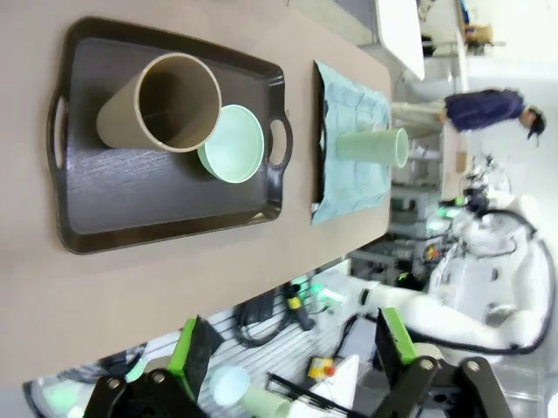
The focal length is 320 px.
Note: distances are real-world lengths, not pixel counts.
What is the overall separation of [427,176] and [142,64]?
16.005 feet

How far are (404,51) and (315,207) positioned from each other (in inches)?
38.92

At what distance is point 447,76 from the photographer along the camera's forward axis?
10.644 ft

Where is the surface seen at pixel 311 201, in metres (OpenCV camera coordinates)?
(0.074, -0.028, 0.704)

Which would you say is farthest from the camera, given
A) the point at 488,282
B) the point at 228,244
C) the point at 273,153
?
the point at 488,282

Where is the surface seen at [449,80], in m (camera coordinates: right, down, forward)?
(2.098, -1.643, 3.251)

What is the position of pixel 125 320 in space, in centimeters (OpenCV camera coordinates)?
(-21.8, 15.1, 39.7)

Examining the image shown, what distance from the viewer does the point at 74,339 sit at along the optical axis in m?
0.336

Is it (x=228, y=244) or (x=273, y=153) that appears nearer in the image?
(x=228, y=244)

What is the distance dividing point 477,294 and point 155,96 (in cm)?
255.6

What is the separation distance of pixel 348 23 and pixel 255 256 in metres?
2.696

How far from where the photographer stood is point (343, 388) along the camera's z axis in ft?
3.878

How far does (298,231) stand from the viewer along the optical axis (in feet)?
2.240

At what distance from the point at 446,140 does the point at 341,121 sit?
1690 millimetres

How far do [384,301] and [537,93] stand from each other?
3721 mm

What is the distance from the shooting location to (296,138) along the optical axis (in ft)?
2.096

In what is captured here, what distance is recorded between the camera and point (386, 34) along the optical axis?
1047 mm

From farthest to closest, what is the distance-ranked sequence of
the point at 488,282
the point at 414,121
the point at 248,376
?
the point at 414,121
the point at 488,282
the point at 248,376

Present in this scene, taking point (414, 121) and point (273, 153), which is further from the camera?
point (414, 121)

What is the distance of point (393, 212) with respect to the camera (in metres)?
2.942

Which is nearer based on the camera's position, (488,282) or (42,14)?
(42,14)

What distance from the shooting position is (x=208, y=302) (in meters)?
0.514

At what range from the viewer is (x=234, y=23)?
47.2 cm
